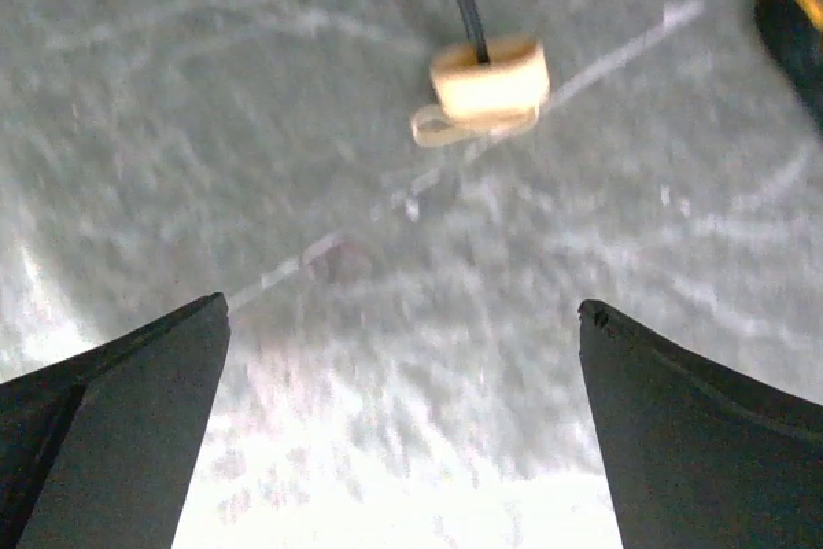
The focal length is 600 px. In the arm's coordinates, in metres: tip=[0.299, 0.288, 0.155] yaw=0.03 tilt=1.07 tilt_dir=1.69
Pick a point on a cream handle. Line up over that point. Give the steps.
Cream handle: pixel (491, 77)
Spot straight below the gripper: (461, 330)
Gap right in the image ~ 0.019 m
Gap up in the image ~ 0.115 m
Image right, in the arm's axes = (cos(yaw), sin(yaw)) = (cos(0.03), sin(0.03)) = (1.000, 0.030)
Image up, in the arm's axes = (-sin(yaw), cos(yaw)) = (-0.030, 1.000)
Move = gap right * image right + gap up * image up = 0.019 * (1.000, 0.030) + 0.115 * (-0.030, 1.000) = (0.016, 0.116) m
Target = tip + move = (0.299, 0.288) + (0.016, 0.116) = (0.315, 0.404) m
Distance to move = sqrt(0.016**2 + 0.116**2) = 0.117 m
Lined up before moving (within 0.02 m)? 0.117 >= 0.02, so no
